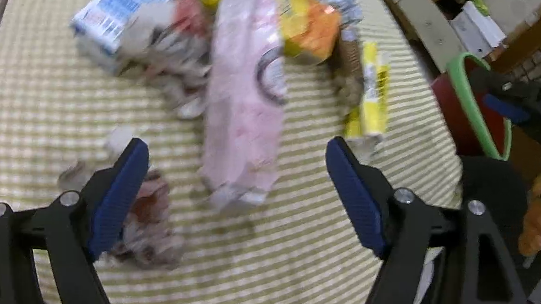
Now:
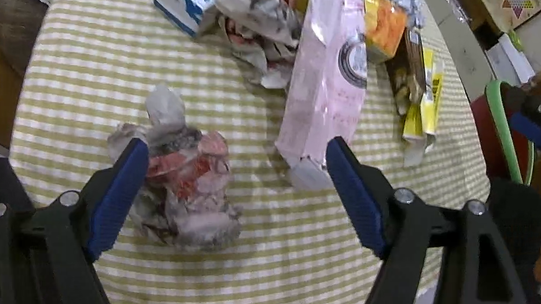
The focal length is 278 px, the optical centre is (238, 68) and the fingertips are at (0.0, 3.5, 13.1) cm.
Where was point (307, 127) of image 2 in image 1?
[225, 152]
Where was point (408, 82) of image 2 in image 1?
[347, 82]
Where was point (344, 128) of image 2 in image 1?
[267, 147]
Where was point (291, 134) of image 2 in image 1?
[212, 160]
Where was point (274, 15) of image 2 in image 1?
[176, 49]
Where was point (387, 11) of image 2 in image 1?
[316, 12]
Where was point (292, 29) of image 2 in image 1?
[199, 56]
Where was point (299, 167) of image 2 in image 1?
[217, 194]
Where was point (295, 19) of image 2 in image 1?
[203, 45]
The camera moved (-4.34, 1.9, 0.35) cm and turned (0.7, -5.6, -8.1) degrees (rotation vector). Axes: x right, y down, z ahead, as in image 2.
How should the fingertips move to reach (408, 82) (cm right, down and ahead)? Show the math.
Same point in image 1: (347, 82)
Lens distortion: too large to triangulate
Estimated depth: about 23.3 cm
Right of the camera: about 16.5 cm
Down from the camera: about 1.3 cm
Offset = (right, down, depth) - fingertips = (16.5, 1.3, 23.3) - (0.0, 3.5, 13.1) = (16.5, -2.2, 10.2) cm
Between the fingers? no
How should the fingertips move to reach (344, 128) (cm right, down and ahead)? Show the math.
Same point in image 1: (267, 147)
Lens distortion: too large to triangulate
Estimated depth: about 16.9 cm
Right of the camera: about 6.9 cm
Down from the camera: about 3.9 cm
Offset = (right, down, depth) - fingertips = (6.9, 3.9, 16.9) - (0.0, 3.5, 13.1) = (6.9, 0.4, 3.8) cm
Between the fingers? no
